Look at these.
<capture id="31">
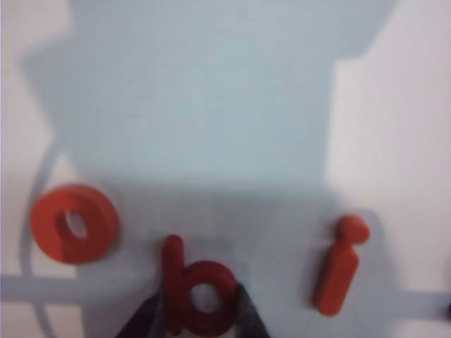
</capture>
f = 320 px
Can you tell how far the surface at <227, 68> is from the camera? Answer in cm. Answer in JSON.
{"value_cm": 8.3}
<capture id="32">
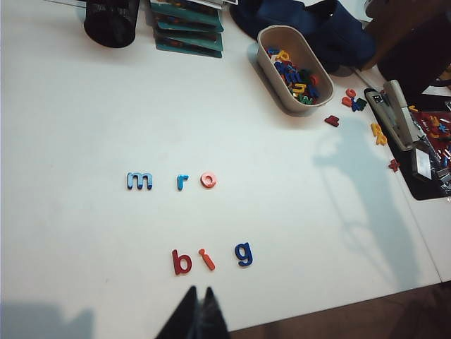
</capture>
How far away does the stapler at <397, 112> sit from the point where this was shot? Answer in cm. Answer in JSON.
{"value_cm": 70.8}
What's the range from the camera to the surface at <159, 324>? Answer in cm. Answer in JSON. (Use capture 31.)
{"value_cm": 8.8}
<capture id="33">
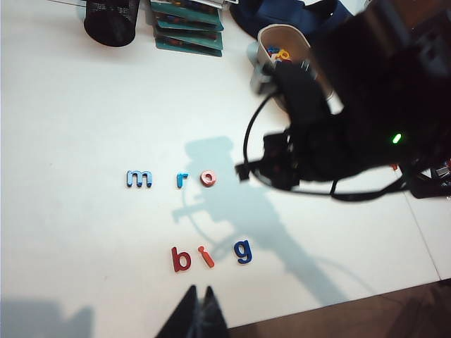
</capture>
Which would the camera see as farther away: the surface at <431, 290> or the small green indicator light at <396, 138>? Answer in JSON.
{"value": "surface at <431, 290>"}
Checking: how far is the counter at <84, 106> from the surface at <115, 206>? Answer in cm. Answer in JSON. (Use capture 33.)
{"value_cm": 16.4}
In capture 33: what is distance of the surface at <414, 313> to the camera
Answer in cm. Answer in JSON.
{"value_cm": 139.1}
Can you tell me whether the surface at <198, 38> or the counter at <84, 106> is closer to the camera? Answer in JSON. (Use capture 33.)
{"value": "counter at <84, 106>"}
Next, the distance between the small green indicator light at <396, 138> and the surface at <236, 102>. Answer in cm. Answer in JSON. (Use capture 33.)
{"value_cm": 40.9}
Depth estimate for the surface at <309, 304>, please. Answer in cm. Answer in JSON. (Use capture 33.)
{"value_cm": 46.8}
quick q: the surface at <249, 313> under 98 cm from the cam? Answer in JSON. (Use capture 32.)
{"value": true}
